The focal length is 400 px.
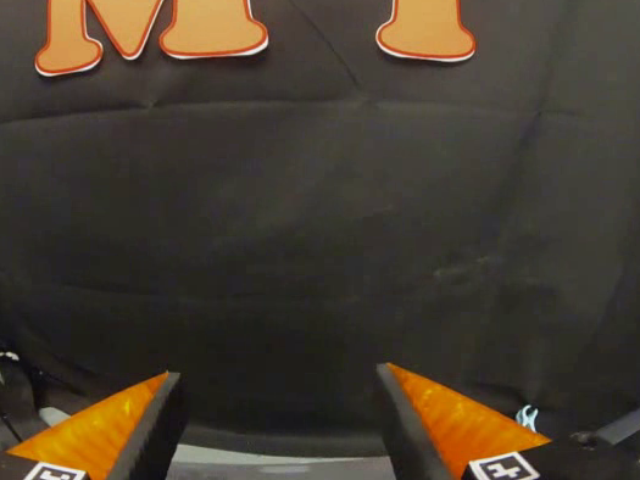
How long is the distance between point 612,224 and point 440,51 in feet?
1.755

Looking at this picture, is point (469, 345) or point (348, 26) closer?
point (348, 26)

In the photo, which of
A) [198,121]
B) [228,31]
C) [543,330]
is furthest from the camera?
[543,330]

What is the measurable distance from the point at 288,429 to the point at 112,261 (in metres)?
0.666

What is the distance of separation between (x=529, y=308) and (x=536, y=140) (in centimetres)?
40.2

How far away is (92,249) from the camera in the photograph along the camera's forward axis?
2.117 feet

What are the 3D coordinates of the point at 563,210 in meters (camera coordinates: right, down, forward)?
(0.458, -0.058, 0.647)

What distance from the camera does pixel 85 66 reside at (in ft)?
1.558

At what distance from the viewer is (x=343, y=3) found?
46.4cm

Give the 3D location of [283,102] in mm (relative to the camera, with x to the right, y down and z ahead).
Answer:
(-48, -220, 529)

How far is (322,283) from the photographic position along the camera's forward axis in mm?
684

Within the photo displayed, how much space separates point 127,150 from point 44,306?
0.507 metres

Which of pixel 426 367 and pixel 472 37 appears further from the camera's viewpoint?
pixel 426 367

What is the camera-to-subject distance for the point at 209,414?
2.992ft

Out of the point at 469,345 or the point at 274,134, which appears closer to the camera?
the point at 274,134

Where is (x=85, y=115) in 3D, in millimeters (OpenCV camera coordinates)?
(-360, -223, 517)

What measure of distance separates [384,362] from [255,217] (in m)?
0.452

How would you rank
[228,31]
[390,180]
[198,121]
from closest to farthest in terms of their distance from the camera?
[228,31] → [198,121] → [390,180]

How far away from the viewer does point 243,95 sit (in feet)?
1.709

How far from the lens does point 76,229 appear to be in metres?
0.624

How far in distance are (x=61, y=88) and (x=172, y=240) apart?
1.144 ft

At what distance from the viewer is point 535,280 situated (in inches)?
28.41

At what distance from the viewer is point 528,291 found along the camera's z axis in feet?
2.416
